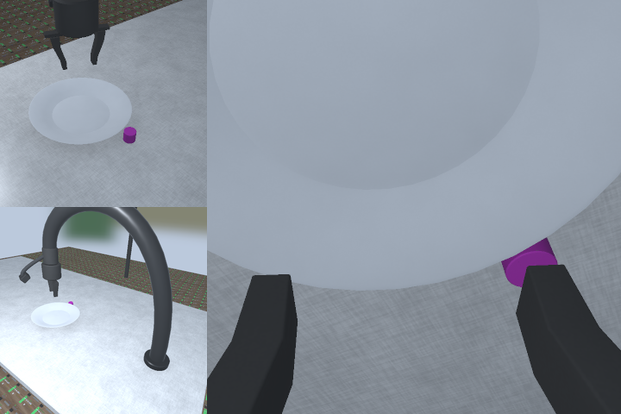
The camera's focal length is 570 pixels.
The point at (560,240) closer than the point at (437,158)?
1. No 2. Yes
Answer: 1.
In this picture, how far from the camera is the plate at (369,121)?
1. 6.7cm 2. 24.5cm 3. 12.8cm 4. 46.9cm
Answer: 2.
What's the camera depth reading for the point at (460,34)?
1. 22.5cm 2. 14.2cm
Answer: 1.
Order the point at (273,269) and the point at (346,69) by distance to the camera: which is closest?
1. the point at (346,69) 2. the point at (273,269)
Answer: 1.
Say the depth of the point at (321,407).
1. 39.1cm 2. 23.1cm
Answer: 1.
Can you measure the plate at (369,121) to the point at (321,407)?
1. 35.6cm 2. 23.4cm 3. 15.4cm
Answer: 2.
I want to know how far the point at (502,155) is from the point at (273,269).
1. 12.1cm 2. 21.2cm 3. 6.9cm
Answer: 1.
